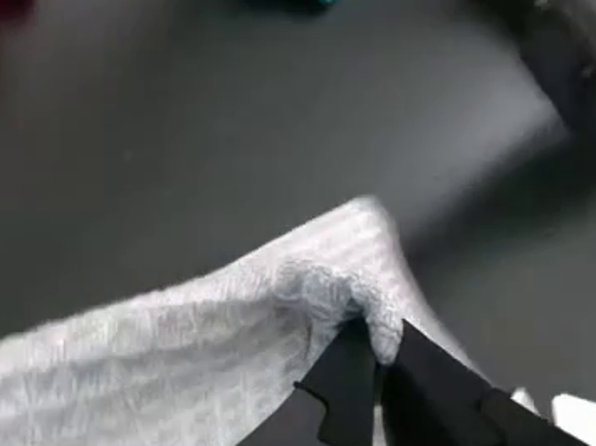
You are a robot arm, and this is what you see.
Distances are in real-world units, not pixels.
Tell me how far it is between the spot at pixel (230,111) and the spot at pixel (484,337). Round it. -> 0.15 meters
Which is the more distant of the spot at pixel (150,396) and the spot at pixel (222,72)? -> The spot at pixel (222,72)
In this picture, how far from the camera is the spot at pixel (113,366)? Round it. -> 0.16 meters
